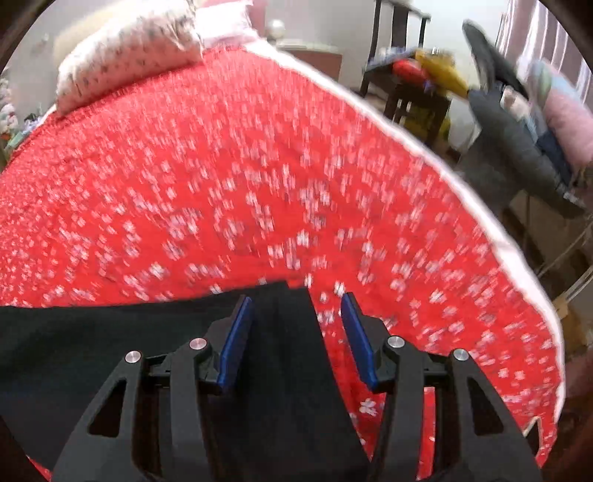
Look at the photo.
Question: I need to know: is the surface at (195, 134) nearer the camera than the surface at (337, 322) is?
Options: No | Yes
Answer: No

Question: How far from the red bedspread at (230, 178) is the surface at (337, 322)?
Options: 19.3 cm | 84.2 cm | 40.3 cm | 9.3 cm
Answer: 19.3 cm

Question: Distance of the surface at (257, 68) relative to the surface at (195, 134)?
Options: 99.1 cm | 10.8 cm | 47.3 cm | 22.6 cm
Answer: 47.3 cm

